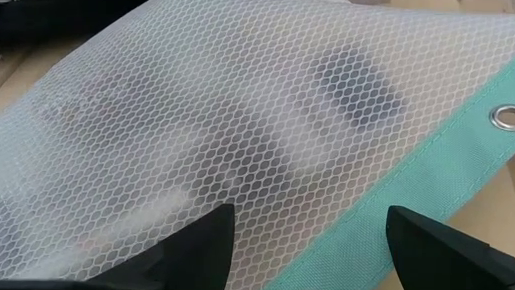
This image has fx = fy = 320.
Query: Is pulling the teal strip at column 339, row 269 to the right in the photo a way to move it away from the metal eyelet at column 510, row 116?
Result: no
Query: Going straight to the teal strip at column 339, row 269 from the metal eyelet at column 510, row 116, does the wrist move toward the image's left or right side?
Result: left
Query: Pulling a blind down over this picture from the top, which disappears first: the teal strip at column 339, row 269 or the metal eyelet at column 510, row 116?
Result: the metal eyelet
